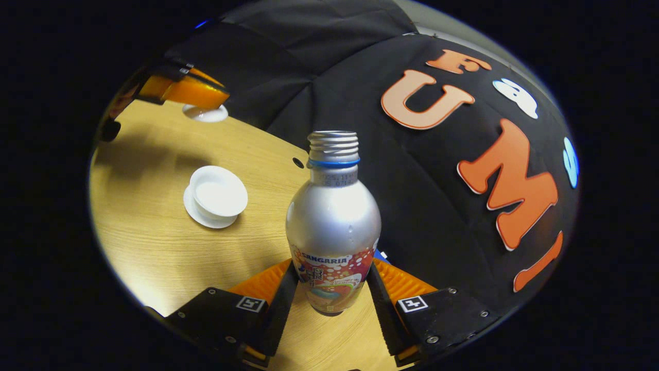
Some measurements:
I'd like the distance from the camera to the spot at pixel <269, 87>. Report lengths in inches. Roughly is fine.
21 in.
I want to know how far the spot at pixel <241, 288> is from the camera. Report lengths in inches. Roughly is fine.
3 in.
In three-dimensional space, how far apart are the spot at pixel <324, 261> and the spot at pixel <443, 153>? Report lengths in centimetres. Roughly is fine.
39 cm.
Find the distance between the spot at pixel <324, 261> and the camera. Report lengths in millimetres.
86 mm.
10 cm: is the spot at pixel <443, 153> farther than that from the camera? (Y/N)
Y.
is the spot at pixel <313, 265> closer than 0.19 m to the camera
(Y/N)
Y.
